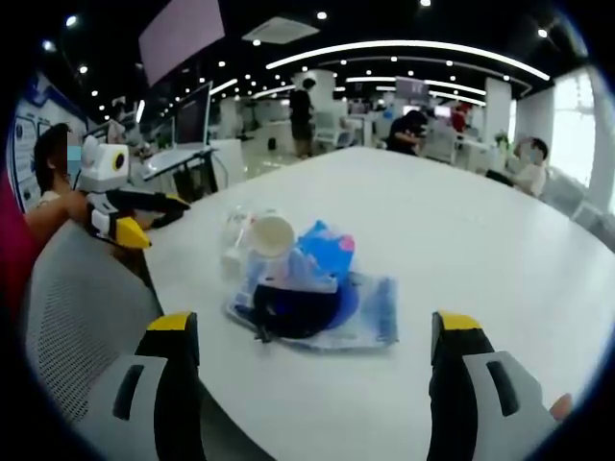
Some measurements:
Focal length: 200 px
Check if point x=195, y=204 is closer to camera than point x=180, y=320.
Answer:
no
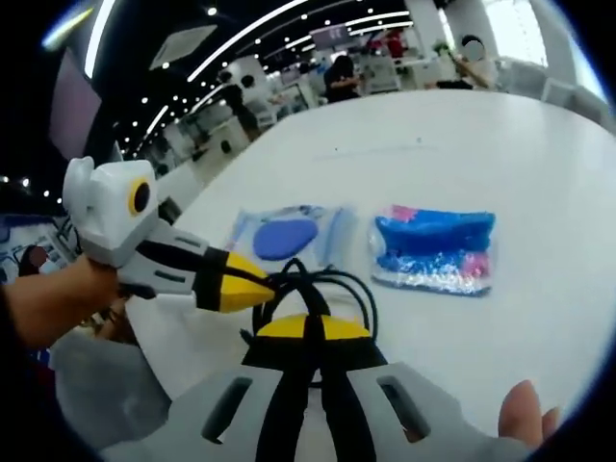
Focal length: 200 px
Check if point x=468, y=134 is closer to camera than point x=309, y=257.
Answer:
no
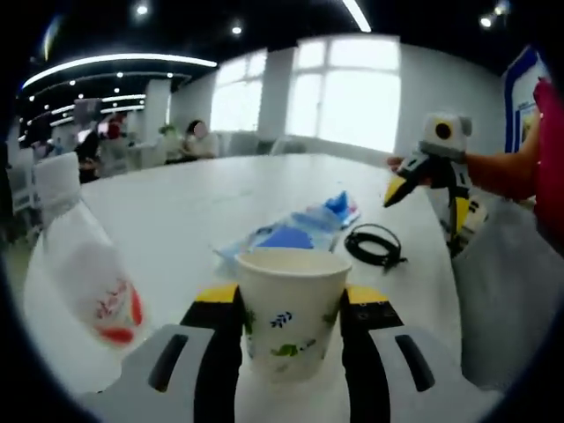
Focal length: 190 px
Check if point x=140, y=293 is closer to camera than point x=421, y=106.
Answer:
yes
